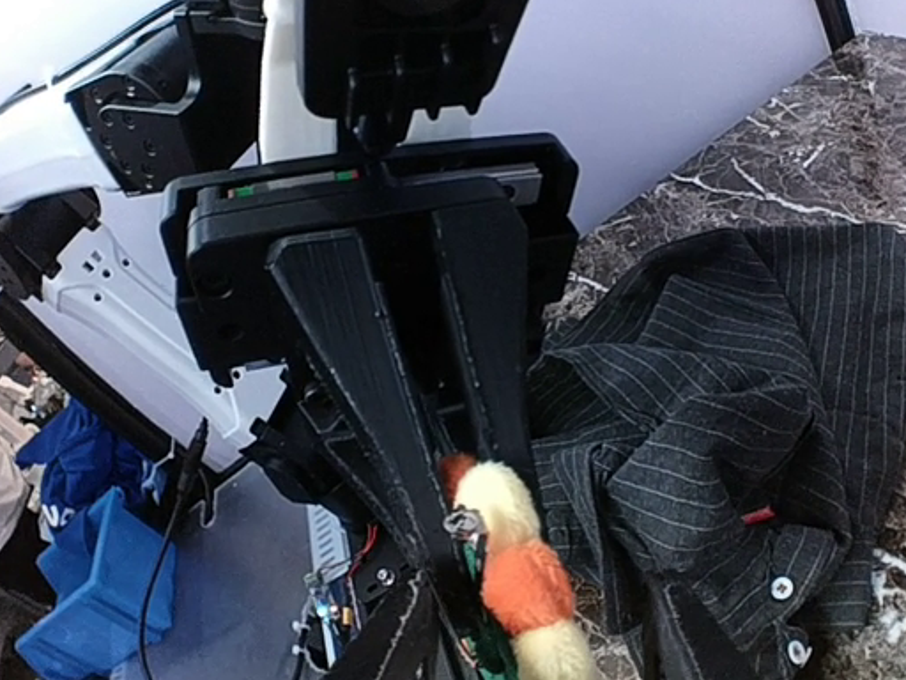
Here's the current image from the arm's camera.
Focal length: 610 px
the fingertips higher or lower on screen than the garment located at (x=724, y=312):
lower
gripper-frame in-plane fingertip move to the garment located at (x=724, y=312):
right: 0.128 metres / down: 0.108 metres
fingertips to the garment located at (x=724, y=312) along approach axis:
0.307 metres
